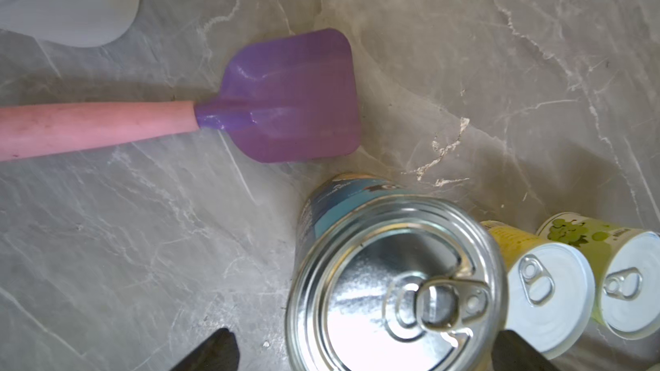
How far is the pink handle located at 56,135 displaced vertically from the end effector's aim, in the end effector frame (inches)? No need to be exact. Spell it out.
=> Up two inches
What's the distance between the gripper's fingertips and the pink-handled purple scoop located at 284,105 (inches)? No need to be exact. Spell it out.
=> Five inches
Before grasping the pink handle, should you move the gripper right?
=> No
